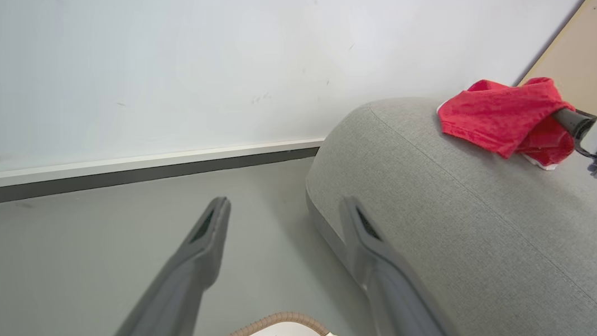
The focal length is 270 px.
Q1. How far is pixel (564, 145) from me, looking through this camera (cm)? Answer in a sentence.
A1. The camera is 38.3 cm from pixel (564, 145).

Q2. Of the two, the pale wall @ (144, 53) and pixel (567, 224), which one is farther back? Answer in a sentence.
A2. That's the pale wall @ (144, 53).

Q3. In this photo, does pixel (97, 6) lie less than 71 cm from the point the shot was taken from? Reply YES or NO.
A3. YES

